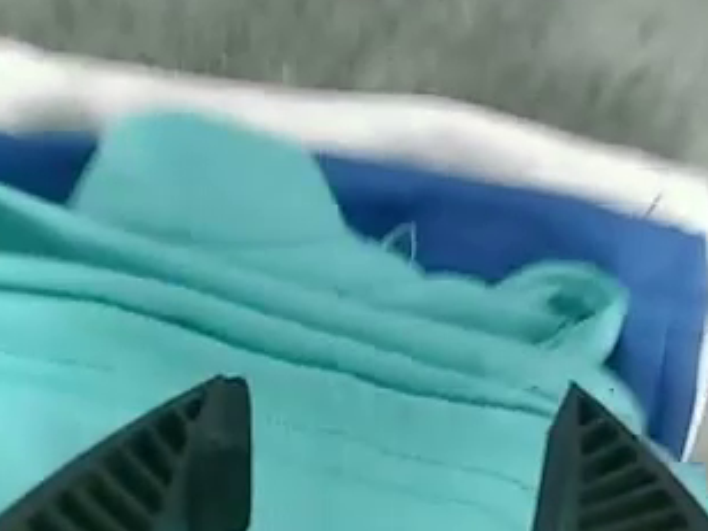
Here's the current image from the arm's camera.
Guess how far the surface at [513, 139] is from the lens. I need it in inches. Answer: 8.0 inches
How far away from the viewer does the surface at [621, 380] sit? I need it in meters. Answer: 0.172 meters
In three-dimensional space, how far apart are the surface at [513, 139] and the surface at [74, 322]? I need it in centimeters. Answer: 9.4 centimeters
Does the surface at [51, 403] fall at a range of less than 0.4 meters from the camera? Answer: yes
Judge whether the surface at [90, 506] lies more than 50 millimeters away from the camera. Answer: yes
